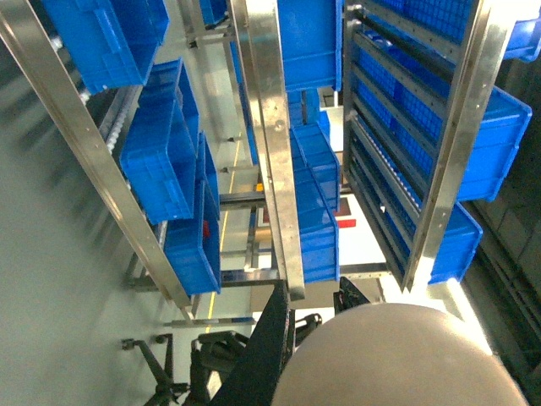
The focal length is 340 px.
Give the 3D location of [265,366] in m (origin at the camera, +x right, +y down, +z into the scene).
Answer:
(-0.003, 0.034, 0.074)

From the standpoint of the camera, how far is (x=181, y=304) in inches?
66.67

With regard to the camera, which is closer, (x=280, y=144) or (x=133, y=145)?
(x=280, y=144)

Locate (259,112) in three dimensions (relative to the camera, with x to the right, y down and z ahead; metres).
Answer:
(-0.054, -0.271, 0.933)

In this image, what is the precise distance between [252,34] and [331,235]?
0.816 metres

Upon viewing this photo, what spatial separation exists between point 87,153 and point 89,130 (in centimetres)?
8.4

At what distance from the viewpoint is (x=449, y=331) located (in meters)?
0.071

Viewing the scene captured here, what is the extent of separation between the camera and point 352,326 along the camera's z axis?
78 mm

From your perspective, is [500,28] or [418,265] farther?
[418,265]

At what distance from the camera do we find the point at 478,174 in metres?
1.103

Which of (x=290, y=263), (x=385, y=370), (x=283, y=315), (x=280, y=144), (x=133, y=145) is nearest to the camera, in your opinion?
(x=385, y=370)

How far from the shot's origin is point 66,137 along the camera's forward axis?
100.5cm

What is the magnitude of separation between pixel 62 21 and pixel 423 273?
1.556m

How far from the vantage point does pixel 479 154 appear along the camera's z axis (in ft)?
3.438

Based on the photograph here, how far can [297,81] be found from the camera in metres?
0.917

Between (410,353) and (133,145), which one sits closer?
(410,353)

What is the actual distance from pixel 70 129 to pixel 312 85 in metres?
0.713

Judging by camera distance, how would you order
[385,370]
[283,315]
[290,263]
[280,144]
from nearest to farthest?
1. [385,370]
2. [283,315]
3. [280,144]
4. [290,263]

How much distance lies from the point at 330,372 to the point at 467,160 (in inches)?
44.64

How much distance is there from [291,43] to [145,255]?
102.3cm

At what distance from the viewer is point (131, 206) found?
4.042 feet

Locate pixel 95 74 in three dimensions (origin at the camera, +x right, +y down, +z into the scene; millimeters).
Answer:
(-538, -404, 997)

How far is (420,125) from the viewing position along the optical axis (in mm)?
1240
